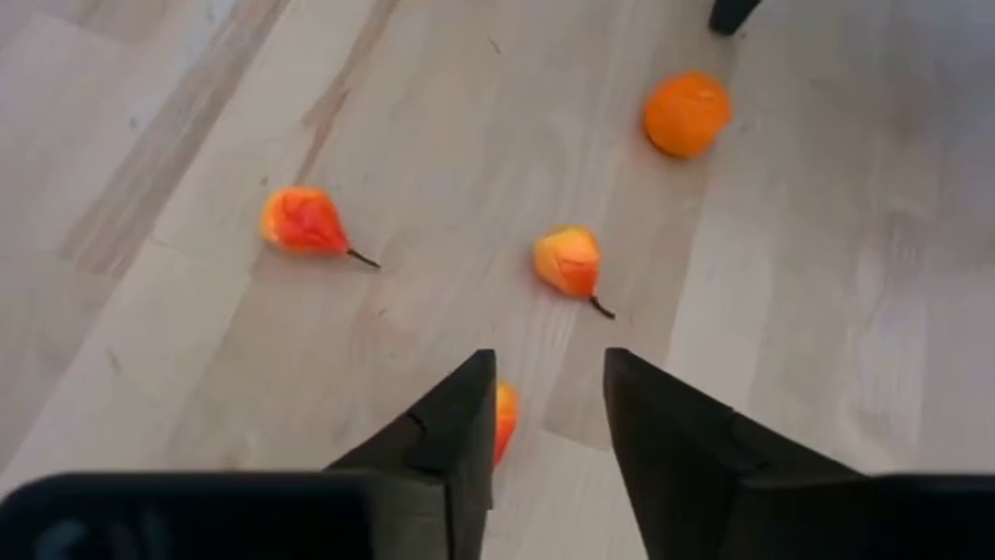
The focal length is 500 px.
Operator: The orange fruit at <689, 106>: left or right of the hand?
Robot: right
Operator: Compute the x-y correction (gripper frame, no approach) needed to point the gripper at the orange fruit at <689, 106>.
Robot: right 8.3 centimetres / up 5.0 centimetres
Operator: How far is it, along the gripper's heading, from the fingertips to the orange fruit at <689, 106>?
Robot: 16.6 centimetres
